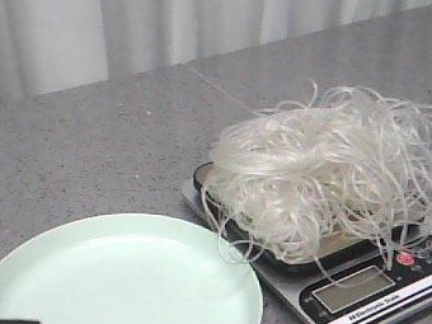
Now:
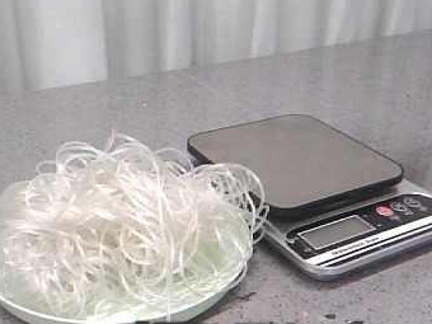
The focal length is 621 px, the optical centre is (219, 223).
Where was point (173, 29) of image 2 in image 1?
[177, 20]
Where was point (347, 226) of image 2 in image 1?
[365, 281]
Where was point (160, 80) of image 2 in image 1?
[165, 78]
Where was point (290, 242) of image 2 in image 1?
[303, 302]
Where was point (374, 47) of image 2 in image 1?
[392, 24]
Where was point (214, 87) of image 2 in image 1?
[221, 84]
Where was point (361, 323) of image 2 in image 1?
out of view
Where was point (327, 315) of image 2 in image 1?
out of view
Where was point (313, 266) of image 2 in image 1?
out of view
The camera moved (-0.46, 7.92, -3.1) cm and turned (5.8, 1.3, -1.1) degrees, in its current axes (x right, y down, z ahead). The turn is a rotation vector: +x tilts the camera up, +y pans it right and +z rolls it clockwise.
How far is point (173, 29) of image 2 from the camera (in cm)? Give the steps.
Same point in image 1: (177, 20)
Lens distortion: small
Without the rotation = (177, 20) rotated by (-5.8, -1.3, 1.1) degrees = (167, 86)
Disparity in y = 86 - 29 = 57 px
Pixels from centre = 86 - 223 = -137 px
Depth = (focal length · move down - pixels from centre · move ahead) / disparity = (621 · 7.92 - (-137) · (-3.1)) / 57 = (4918.32 - 424.7) / 57 = 4493.62 / 57 = 78.8 cm
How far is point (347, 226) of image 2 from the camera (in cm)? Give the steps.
Same point in image 1: (365, 281)
Lens distortion: small
Without the rotation = (365, 281) rotated by (-5.8, -1.3, 1.1) degrees = (351, 347)
Disparity in y = 347 - 226 = 121 px
Pixels from centre = 347 - 223 = 124 px
Depth = (focal length · move down - pixels from centre · move ahead) / disparity = (621 · 7.92 - 124 · (-3.1)) / 121 = (4918.32 - (-384.4)) / 121 = 5302.72 / 121 = 43.8 cm
